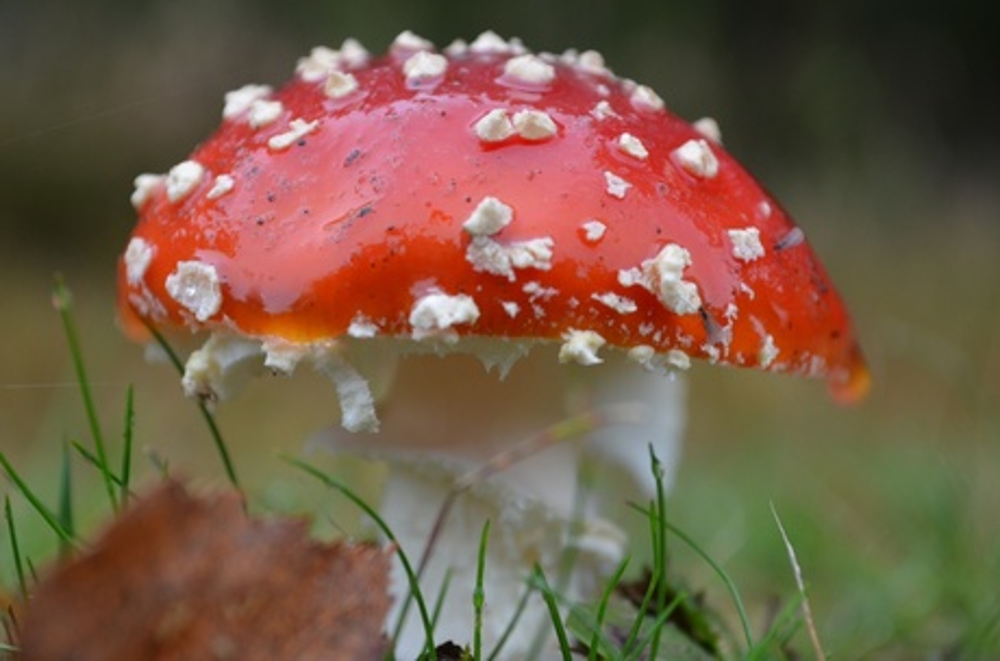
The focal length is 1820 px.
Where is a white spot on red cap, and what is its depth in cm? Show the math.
Pixel: (498, 251)
Endpoints: (466, 220), (548, 268)
Span in pixels = sqrt((548 - 466)**2 + (268 - 220)**2) = 95 px
Physical span ~ 1.2 cm
Distance = focal length * physical span / span in pixels = 1820 * 1.2 / 95 = 23.0 cm
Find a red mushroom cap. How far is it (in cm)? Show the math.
Pixel: (479, 218)
Endpoints: (140, 185), (811, 251)
Span in pixels = sqrt((811 - 140)**2 + (251 - 185)**2) = 674 px
Physical span ~ 8.9 cm
Distance = focal length * physical span / span in pixels = 1820 * 8.9 / 674 = 24.0 cm
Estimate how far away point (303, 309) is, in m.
0.231
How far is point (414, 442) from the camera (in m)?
0.283
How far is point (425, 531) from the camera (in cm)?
28.6
